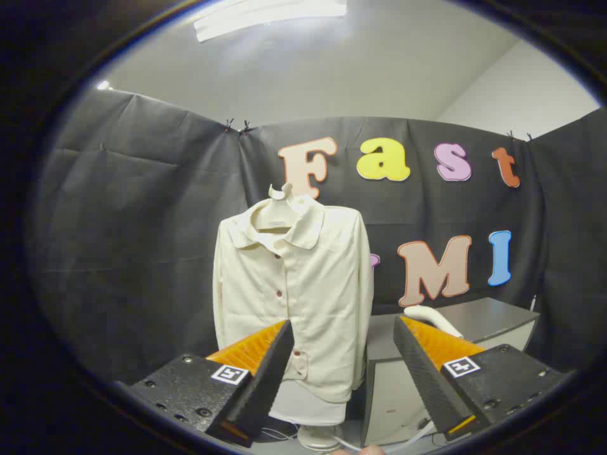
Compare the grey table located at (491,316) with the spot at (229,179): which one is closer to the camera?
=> the grey table located at (491,316)
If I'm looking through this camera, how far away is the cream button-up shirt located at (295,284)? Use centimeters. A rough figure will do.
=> ~47 cm
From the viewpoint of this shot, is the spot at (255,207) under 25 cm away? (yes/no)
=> no
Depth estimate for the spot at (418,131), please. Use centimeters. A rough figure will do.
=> ~82 cm
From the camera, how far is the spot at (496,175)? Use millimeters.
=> ~685 mm
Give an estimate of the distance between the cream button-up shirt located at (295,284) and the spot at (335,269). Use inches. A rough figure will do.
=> ~4 in
